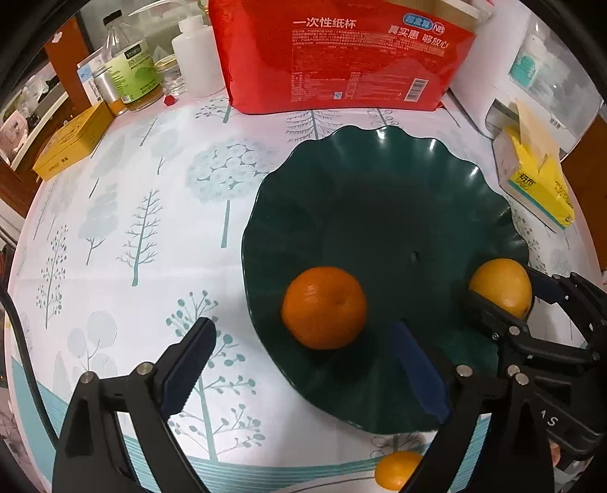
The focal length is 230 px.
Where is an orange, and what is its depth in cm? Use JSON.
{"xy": [323, 303], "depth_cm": 11.0}
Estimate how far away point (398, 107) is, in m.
0.23
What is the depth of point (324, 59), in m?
0.16
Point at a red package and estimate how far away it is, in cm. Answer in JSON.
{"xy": [357, 67], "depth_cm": 17.1}
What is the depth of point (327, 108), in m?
0.23
